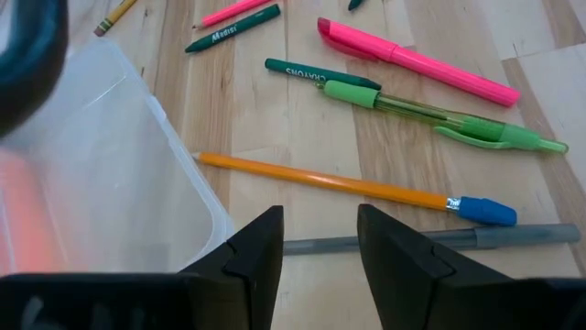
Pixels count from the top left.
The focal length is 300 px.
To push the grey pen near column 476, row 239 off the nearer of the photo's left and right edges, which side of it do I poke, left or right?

left

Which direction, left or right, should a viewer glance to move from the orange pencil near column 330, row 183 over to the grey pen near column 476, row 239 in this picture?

right

